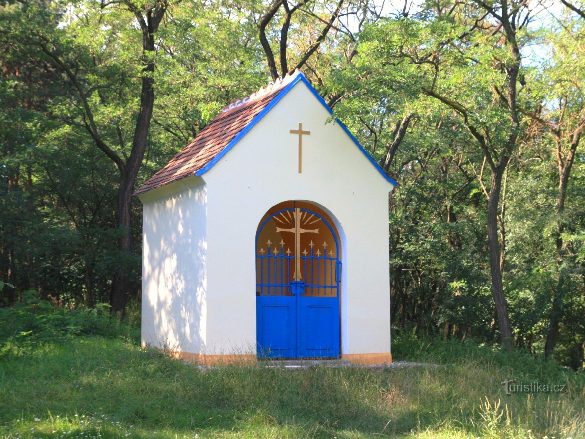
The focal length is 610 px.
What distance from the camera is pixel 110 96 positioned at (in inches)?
775

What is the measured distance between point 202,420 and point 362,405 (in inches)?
75.0

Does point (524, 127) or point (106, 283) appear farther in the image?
point (106, 283)

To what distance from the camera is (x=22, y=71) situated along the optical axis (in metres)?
19.6

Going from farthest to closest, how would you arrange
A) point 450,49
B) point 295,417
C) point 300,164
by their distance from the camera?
point 450,49 > point 300,164 > point 295,417

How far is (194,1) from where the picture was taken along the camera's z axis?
674 inches

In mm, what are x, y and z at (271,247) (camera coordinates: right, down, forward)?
(-399, 533, 11778)

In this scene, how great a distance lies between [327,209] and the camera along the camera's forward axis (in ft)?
34.3

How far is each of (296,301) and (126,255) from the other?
8789 mm

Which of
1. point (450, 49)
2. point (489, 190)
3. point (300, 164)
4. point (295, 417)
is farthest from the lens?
point (489, 190)

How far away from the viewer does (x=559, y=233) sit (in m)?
15.6

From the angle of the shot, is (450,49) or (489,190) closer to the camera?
(450,49)

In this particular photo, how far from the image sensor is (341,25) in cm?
1817

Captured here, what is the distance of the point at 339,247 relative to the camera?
34.9 ft

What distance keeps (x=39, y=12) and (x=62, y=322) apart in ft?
26.5

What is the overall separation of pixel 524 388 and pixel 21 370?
7.01m

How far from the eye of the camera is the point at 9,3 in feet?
57.9

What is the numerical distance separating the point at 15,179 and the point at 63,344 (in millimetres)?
10563

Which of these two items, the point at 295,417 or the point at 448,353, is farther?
the point at 448,353

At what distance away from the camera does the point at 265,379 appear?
308 inches

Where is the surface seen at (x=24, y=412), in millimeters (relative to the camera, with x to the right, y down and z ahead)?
(-2797, 2018, 6406)

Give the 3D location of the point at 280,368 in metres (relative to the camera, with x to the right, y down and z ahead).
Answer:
(-0.17, 2.06, 8.49)

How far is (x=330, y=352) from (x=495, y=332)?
31.8ft
